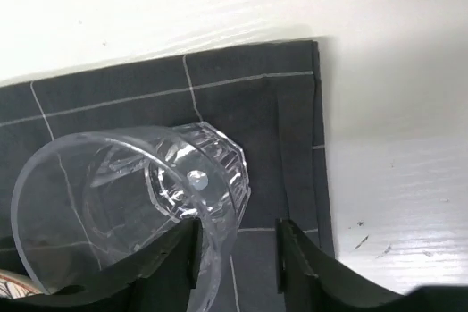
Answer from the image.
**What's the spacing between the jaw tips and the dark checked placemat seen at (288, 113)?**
2.7 in

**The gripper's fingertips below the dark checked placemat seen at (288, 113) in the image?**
yes

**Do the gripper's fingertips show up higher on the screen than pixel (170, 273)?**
yes

